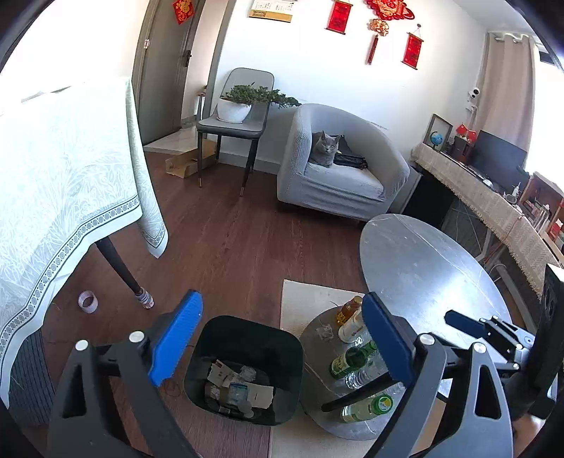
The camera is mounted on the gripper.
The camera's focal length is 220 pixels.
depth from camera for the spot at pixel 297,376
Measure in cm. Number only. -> 38.7
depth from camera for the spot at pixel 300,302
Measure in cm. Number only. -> 85.2
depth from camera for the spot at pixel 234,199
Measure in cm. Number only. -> 133.3
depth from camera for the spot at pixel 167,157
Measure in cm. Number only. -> 164.8
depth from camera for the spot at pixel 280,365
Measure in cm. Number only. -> 50.4
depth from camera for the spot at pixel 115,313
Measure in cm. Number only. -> 58.4
